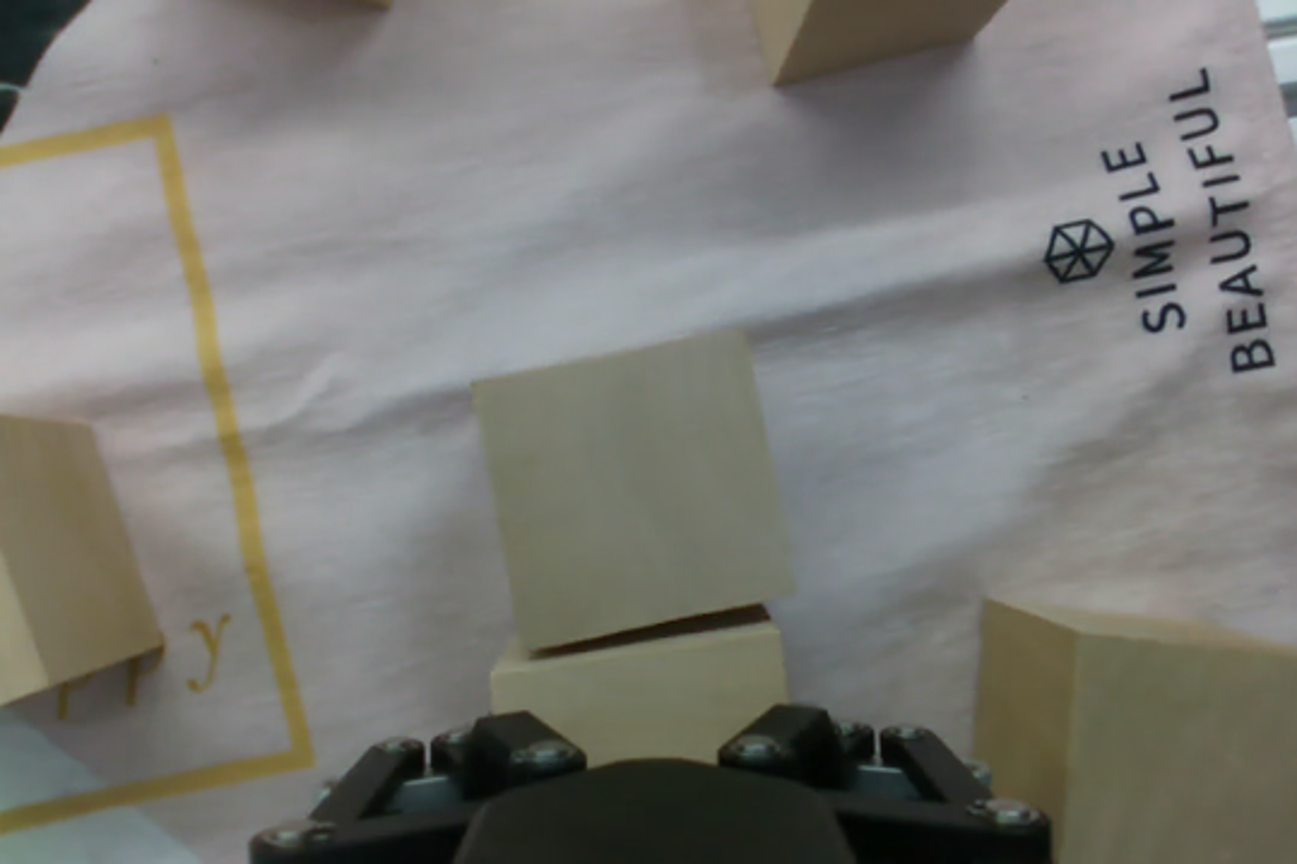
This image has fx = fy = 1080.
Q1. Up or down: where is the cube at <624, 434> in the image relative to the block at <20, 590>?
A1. up

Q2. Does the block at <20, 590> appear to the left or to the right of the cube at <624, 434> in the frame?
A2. left

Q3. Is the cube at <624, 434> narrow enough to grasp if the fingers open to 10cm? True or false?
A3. True.

